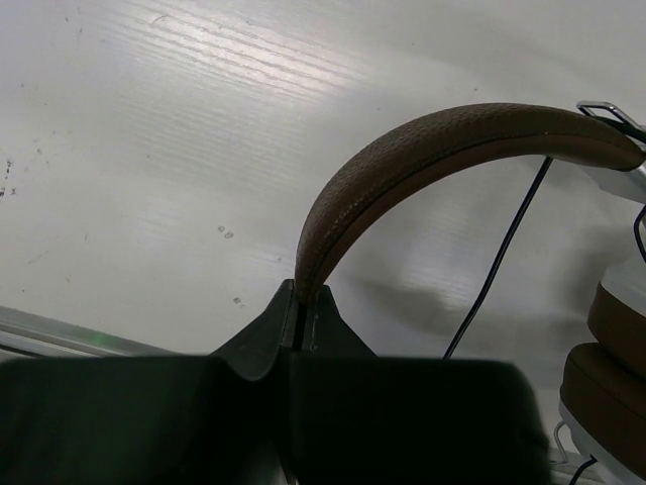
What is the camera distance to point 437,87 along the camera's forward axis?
0.617ft

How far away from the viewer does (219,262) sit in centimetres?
22.0

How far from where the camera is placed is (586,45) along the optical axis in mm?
180

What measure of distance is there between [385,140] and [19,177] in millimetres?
200

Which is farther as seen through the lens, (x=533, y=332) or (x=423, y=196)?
(x=533, y=332)

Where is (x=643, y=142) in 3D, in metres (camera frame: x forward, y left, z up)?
(0.118, -0.096, 0.031)

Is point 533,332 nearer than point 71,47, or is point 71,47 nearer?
point 71,47

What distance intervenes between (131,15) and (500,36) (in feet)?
0.559

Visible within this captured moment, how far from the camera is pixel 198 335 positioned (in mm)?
235

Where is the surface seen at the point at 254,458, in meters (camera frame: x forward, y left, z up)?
(0.061, 0.010, -0.033)

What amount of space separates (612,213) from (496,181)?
0.065 meters

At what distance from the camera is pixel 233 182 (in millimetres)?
205

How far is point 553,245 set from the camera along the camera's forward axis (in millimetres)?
211

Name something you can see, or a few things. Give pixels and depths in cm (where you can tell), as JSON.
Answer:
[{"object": "brown cushion", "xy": [614, 349], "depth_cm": 15.9}, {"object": "white table", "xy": [151, 152], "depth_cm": 20.1}, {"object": "thin black cable", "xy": [505, 243]}, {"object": "brown headband", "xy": [434, 148], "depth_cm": 10.6}]

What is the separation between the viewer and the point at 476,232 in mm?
210

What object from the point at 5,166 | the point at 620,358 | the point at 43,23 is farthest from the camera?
the point at 5,166

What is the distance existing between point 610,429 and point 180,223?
213 mm

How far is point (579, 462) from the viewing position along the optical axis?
26.1cm
